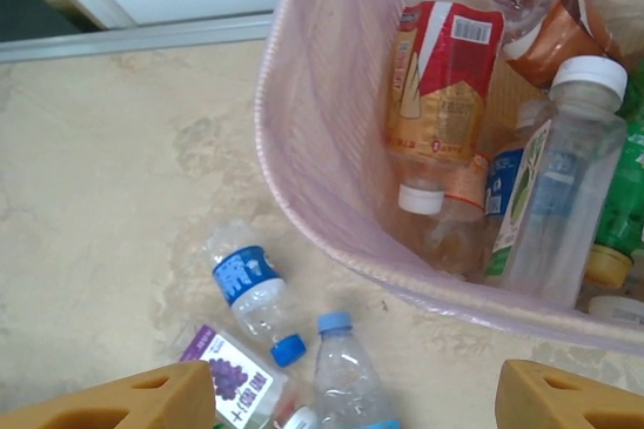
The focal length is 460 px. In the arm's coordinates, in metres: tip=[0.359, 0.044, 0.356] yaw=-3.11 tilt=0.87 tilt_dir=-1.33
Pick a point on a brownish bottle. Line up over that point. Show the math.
Brownish bottle: at (543, 18)
Where the gripper would land: (453, 394)
Gap right in the image ≈ 0.081 m
Gap up in the image ≈ 0.206 m
Image right, in the arm's axes = (cos(yaw), sin(yaw)) = (cos(-3.11), sin(-3.11)) = (-1.000, -0.032)
Image up, in the arm's axes = (-sin(yaw), cos(yaw)) = (0.032, -1.000)
Move = gap right × image right + gap up × image up = 0.081 × (-1.000, -0.032) + 0.206 × (0.032, -1.000) = (-0.074, -0.209) m
Goal = tip + move = (0.359, 0.044) + (-0.074, -0.209) = (0.285, -0.165) m
Distance to move = √((-0.074)² + (-0.209)²) = 0.222 m
Already lined up (within 0.02 m)? 0.222 ≥ 0.02, so no
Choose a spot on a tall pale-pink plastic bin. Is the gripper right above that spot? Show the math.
Tall pale-pink plastic bin: at (331, 100)
Where the gripper would land: (453, 394)
Gap right in the image ≈ -0.034 m
Gap up in the image ≈ 0.133 m
Image right, in the arm's axes = (cos(yaw), sin(yaw)) = (cos(-3.11), sin(-3.11)) = (-1.000, -0.032)
Image up, in the arm's axes = (-sin(yaw), cos(yaw)) = (0.032, -1.000)
Move = gap right × image right + gap up × image up = -0.034 × (-1.000, -0.032) + 0.133 × (0.032, -1.000) = (0.038, -0.132) m
Goal = tip + move = (0.359, 0.044) + (0.038, -0.132) = (0.397, -0.088) m
Distance to move = √(0.038² + (-0.132)²) = 0.137 m
Lined up (within 0.02 m)? 0.137 ≥ 0.02, so no
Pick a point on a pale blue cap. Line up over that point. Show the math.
Pale blue cap: at (334, 322)
Where the gripper would land: (453, 394)
Gap right in the image ≈ -0.098 m
Gap up in the image ≈ 0.060 m
Image right, in the arm's axes = (cos(yaw), sin(yaw)) = (cos(-3.11), sin(-3.11)) = (-1.000, -0.032)
Image up, in the arm's axes = (-sin(yaw), cos(yaw)) = (0.032, -1.000)
Move = gap right × image right + gap up × image up = -0.098 × (-1.000, -0.032) + 0.060 × (0.032, -1.000) = (0.100, -0.057) m
Goal = tip + move = (0.359, 0.044) + (0.100, -0.057) = (0.459, -0.013) m
Distance to move = √(0.100² + (-0.057)²) = 0.115 m
Already lined up (within 0.02 m)? 0.115 ≥ 0.02, so no
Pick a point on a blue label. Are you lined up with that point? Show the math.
Blue label: at (252, 294)
Where the gripper would land: (453, 394)
Gap right in the image ≈ -0.173 m
Gap up in the image ≈ 0.087 m
Image right, in the arm's axes = (cos(yaw), sin(yaw)) = (cos(-3.11), sin(-3.11)) = (-1.000, -0.032)
Image up, in the arm's axes = (-sin(yaw), cos(yaw)) = (0.032, -1.000)
Move = gap right × image right + gap up × image up = -0.173 × (-1.000, -0.032) + 0.087 × (0.032, -1.000) = (0.176, -0.081) m
Goal = tip + move = (0.359, 0.044) + (0.176, -0.081) = (0.535, -0.037) m
Distance to move = √(0.176² + (-0.081)²) = 0.194 m
Lined up (within 0.02 m)? 0.194 ≥ 0.02, so no
